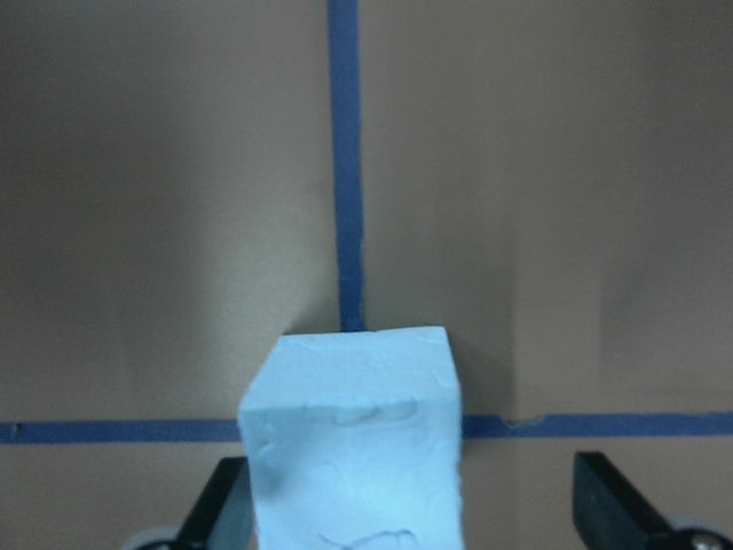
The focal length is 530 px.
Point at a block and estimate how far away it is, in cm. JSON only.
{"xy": [349, 415], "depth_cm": 13.8}
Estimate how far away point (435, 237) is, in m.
0.187
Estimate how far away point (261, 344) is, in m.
0.201
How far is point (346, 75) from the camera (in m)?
0.176
